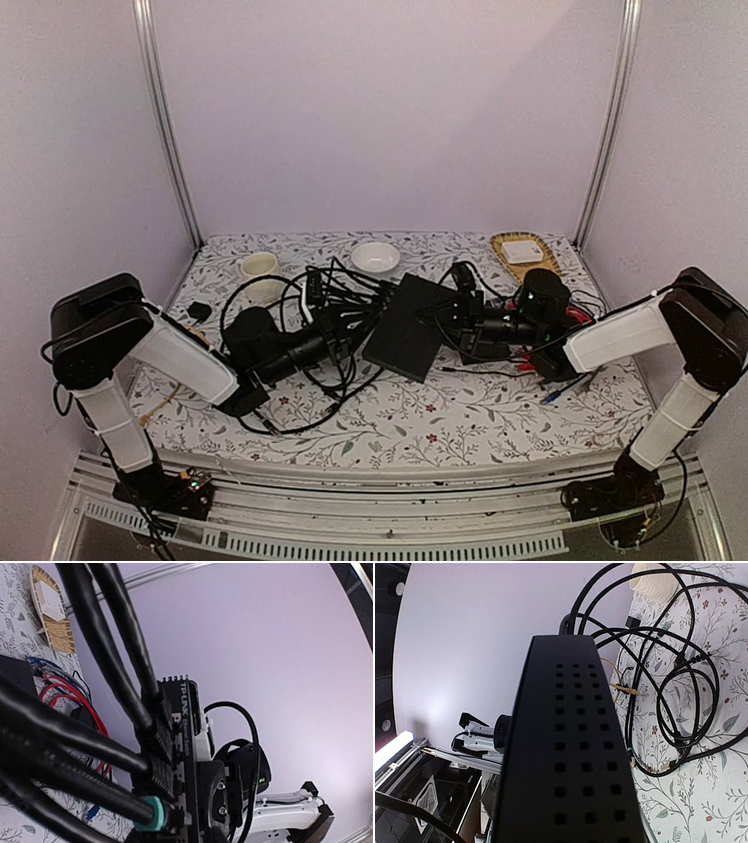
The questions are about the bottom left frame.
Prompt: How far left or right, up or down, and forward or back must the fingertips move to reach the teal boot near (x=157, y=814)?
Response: 0.01 meters to the left, then 0.03 meters up, then 0.01 meters back.

